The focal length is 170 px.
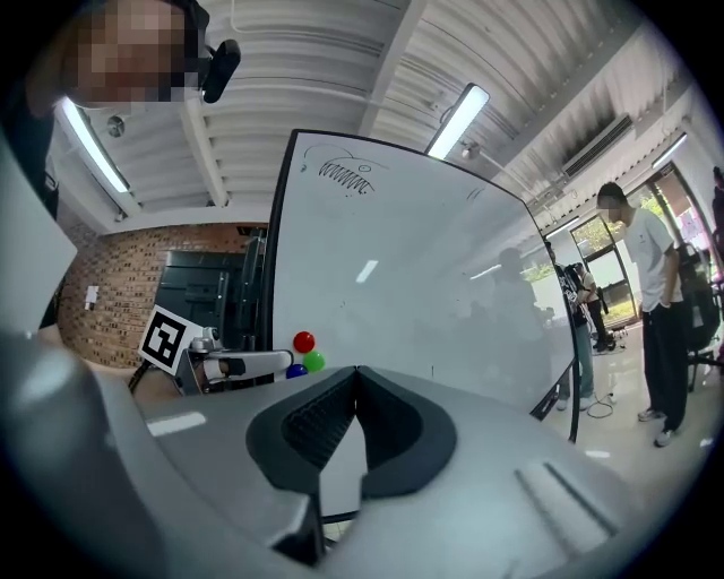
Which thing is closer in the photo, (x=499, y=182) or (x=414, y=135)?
(x=414, y=135)

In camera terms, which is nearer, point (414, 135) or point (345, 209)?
point (345, 209)

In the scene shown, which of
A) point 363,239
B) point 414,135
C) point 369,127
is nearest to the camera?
point 363,239

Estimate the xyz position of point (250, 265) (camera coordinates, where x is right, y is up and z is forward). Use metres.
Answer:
(-0.538, 0.093, 0.737)

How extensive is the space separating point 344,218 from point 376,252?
9.7cm

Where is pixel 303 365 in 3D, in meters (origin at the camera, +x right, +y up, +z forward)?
(-0.080, -0.111, 0.213)

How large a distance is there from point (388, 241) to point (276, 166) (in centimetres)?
170.4

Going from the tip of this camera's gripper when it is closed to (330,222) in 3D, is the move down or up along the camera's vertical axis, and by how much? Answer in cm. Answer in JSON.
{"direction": "up", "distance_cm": 17.6}

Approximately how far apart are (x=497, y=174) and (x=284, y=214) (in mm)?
2216

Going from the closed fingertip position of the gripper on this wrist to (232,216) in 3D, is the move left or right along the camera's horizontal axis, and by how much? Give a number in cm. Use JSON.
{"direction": "left", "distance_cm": 136.3}

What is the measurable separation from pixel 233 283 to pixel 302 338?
2.304 ft

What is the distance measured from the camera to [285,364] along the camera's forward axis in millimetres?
188

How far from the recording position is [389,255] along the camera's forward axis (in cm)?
34.2

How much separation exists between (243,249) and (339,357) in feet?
5.367

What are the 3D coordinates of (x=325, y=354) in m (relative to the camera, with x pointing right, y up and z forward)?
(-0.054, -0.101, 0.234)

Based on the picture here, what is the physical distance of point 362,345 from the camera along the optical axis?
0.872ft

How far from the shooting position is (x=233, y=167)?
4.053 ft

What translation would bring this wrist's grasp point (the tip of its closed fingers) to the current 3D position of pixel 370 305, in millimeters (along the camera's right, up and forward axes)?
(21, 16, 185)

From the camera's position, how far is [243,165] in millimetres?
1253

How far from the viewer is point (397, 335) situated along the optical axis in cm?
29.0

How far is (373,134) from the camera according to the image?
47.45 inches

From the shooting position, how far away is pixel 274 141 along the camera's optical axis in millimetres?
1126

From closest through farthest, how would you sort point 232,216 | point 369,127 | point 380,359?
point 380,359 < point 369,127 < point 232,216

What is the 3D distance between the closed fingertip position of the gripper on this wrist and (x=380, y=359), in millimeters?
178

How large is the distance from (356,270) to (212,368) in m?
0.255

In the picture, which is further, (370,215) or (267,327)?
(370,215)

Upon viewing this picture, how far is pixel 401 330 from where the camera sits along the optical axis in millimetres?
294
